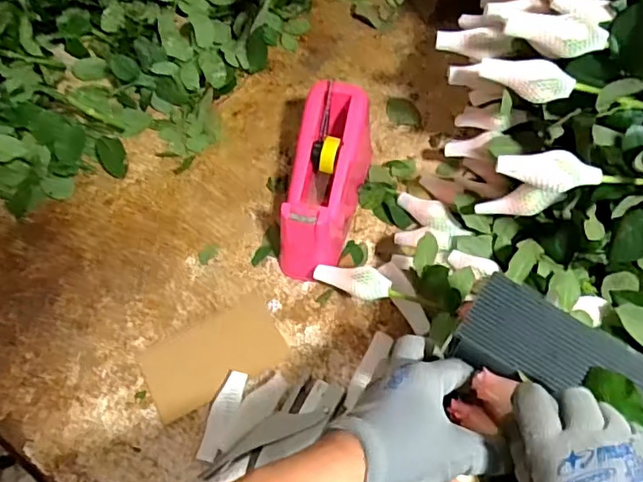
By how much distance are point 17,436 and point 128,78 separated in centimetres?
42.5

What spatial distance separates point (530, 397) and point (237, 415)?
12.17 inches

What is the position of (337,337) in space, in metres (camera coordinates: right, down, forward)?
(0.017, 0.102, 0.613)

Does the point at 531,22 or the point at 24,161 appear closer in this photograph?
the point at 531,22

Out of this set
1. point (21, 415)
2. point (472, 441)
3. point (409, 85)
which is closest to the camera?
point (472, 441)

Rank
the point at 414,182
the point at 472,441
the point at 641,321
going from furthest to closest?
the point at 414,182 > the point at 641,321 > the point at 472,441

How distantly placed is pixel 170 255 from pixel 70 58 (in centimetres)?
35.1

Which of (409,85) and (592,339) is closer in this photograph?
(592,339)

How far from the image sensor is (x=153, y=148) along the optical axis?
2.403ft

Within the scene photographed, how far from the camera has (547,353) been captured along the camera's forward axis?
0.407 metres

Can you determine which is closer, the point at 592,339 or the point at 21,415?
the point at 592,339

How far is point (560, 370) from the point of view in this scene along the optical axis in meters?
0.403

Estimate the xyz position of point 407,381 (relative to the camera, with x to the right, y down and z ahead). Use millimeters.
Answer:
(57, 94, 386)

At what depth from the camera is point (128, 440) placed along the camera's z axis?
56.5 centimetres

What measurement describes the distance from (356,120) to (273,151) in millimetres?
142

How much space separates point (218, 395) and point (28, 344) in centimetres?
20.9

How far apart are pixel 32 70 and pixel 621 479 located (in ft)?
2.420

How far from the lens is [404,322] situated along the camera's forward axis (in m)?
0.622

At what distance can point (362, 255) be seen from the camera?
65.7cm

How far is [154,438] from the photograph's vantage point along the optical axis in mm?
565

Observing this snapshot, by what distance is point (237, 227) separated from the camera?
679mm

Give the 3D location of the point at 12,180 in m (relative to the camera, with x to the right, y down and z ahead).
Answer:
(-0.370, -0.073, 0.713)

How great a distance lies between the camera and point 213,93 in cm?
75.5
